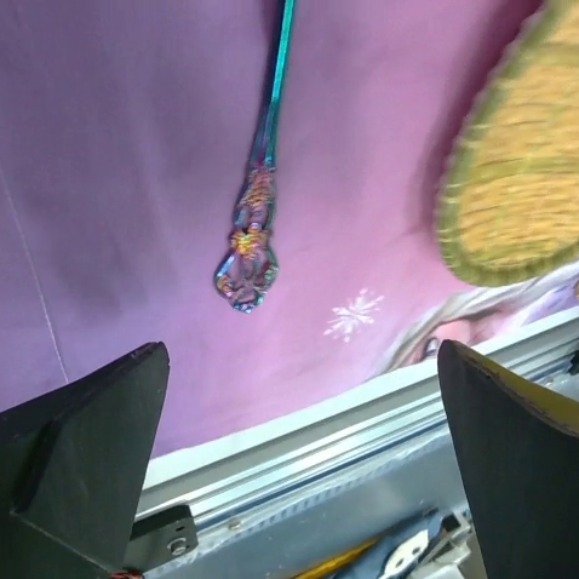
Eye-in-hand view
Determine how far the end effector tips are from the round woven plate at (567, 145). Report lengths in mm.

~158 millimetres

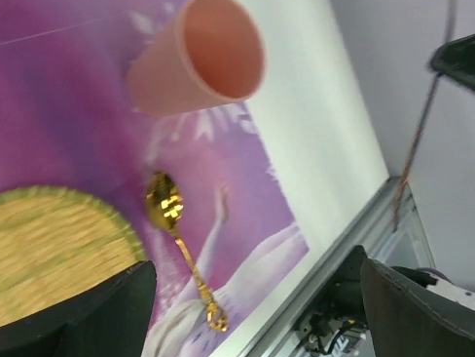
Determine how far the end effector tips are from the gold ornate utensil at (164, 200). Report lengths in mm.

~253 millimetres

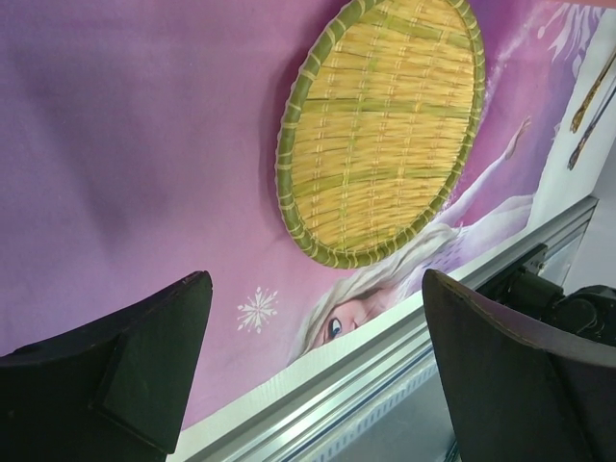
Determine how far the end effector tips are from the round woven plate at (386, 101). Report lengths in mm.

~137 millimetres

